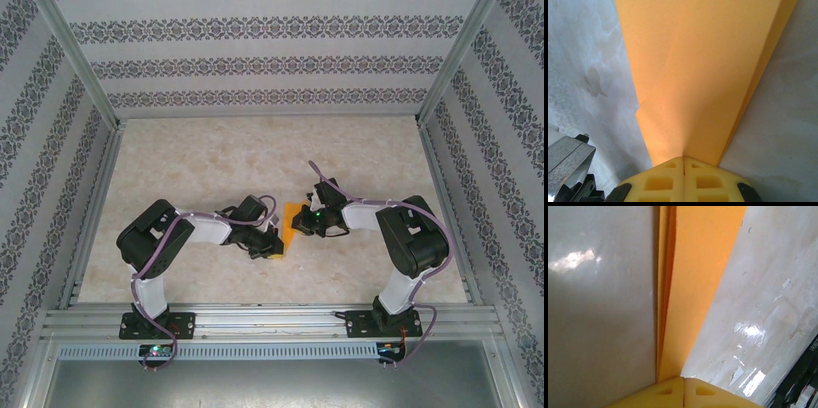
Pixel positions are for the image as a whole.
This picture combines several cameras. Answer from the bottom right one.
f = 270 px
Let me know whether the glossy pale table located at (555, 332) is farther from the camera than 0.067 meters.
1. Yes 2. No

2

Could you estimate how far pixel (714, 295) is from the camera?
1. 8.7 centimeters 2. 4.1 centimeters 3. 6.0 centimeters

1

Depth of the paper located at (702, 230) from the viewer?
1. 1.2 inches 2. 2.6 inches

2

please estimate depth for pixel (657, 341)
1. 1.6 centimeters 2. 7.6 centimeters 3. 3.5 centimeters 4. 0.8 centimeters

2

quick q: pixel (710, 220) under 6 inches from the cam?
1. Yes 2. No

1

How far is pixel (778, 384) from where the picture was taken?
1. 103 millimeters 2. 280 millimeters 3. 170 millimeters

2

